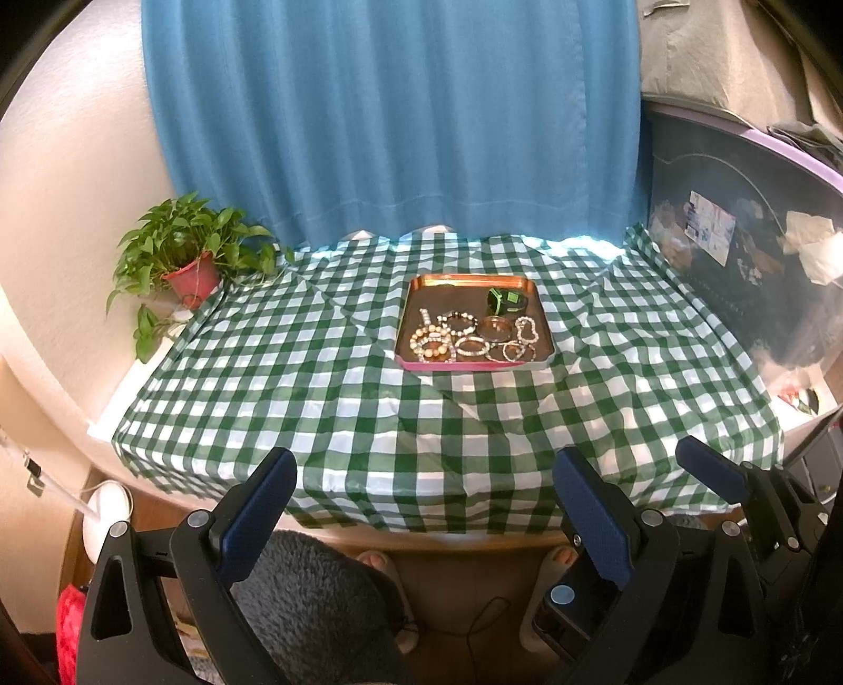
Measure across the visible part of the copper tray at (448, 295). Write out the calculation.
True span ≈ 26.2 cm
Edge pixels: (400, 323), (548, 323)
Span in the image = 548 - 400 = 148 px
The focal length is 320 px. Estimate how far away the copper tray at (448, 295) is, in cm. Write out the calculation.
Depth = focal length × true span / span in the image = 320 × 26.2 / 148 = 56.6 cm
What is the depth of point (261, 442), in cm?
41.1
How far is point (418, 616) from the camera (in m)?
0.60
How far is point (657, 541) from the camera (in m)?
0.06
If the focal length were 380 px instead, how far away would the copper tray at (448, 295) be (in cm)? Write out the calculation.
Depth = focal length × true span / span in the image = 380 × 26.2 / 148 = 67.3 cm
